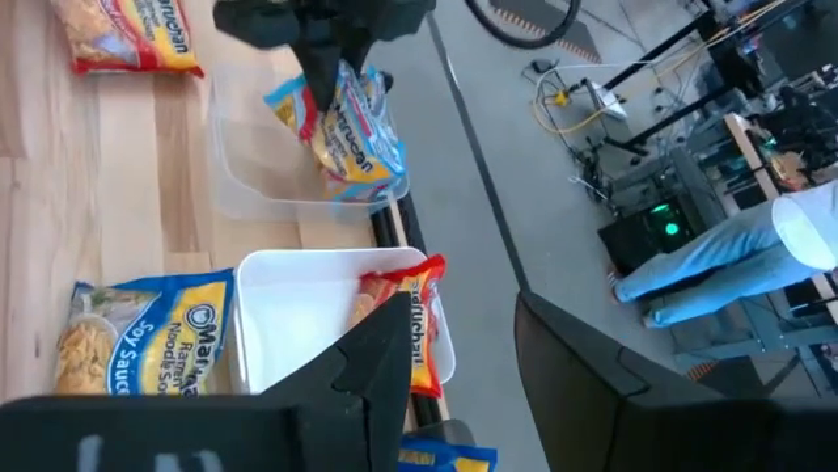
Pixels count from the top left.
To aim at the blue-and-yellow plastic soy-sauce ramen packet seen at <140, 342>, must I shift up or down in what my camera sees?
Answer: down
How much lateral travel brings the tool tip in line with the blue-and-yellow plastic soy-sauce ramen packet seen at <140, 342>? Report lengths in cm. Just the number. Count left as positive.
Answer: +21.6
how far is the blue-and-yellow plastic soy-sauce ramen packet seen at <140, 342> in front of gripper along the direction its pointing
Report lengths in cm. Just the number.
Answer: 16.0
